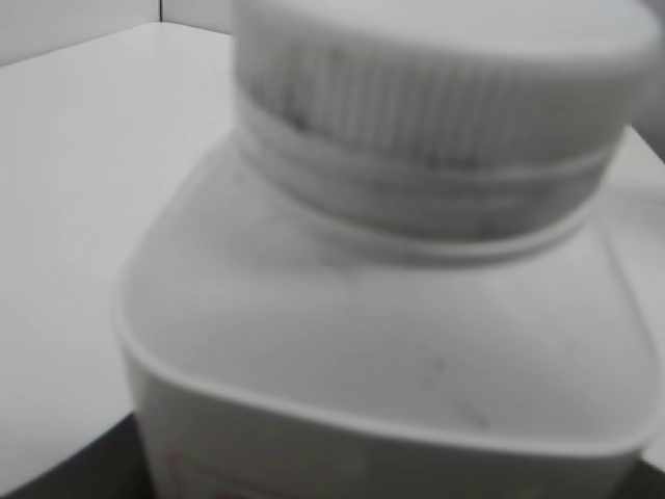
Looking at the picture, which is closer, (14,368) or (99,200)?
(14,368)

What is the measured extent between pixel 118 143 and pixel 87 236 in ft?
0.354

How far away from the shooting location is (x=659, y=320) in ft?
0.854

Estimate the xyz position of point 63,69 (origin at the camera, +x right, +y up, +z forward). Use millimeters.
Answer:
(-228, 139, 438)

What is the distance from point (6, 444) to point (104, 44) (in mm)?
451

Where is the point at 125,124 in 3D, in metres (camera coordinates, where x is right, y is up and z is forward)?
(-0.147, 0.077, 0.366)

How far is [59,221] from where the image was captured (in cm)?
25.8

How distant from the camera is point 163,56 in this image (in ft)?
1.661

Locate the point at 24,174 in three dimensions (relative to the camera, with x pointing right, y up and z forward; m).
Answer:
(-0.174, 0.033, 0.292)

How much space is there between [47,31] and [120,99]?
0.412 feet

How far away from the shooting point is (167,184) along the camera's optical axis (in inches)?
12.02

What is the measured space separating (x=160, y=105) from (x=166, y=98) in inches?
0.66

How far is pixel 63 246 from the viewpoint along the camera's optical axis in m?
0.242

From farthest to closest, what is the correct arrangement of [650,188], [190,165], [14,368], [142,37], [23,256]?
1. [142,37]
2. [650,188]
3. [190,165]
4. [23,256]
5. [14,368]

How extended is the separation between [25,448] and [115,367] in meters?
0.038

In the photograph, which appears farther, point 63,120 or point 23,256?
point 63,120

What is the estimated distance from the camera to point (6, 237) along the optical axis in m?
0.242

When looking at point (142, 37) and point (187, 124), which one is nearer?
point (187, 124)

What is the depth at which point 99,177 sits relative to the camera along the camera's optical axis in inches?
11.82

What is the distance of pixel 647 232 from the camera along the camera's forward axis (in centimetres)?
34.0

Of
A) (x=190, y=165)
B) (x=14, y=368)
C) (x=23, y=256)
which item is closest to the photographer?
(x=14, y=368)

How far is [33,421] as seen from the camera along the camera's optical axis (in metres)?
0.166

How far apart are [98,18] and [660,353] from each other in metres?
0.545
